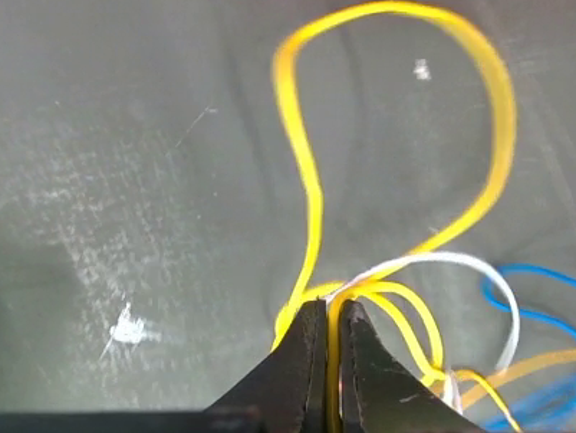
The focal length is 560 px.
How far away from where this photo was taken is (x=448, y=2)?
167 mm

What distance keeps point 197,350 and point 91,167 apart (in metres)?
0.071

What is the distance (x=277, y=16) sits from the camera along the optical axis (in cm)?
16.9

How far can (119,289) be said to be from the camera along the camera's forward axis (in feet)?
0.632

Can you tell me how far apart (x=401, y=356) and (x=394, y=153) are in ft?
0.240

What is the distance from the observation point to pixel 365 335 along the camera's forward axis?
114 mm

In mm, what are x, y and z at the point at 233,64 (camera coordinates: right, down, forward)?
(-16, -46, 173)

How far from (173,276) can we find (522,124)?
0.125 metres

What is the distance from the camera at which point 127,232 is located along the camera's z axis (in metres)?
0.187

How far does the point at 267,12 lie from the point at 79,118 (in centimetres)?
6.6

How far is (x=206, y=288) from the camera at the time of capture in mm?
192

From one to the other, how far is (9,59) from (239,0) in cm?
7.0

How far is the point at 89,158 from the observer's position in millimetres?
181

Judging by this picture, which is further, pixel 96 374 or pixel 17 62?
pixel 96 374

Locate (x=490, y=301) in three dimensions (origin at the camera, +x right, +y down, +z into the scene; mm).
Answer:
(71, 30, 192)

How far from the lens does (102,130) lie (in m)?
0.179

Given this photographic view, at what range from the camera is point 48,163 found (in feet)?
0.596

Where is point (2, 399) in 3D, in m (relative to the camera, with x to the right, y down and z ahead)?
(-0.102, 0.065, 0.204)

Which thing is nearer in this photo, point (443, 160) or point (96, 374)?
point (443, 160)

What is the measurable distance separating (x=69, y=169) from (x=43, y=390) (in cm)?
8.1
